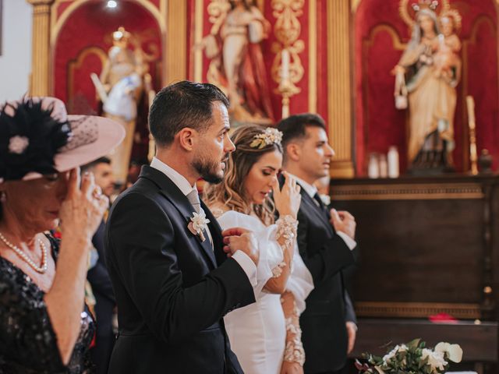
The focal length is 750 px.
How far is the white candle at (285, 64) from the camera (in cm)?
682.4
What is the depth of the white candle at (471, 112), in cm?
699.6
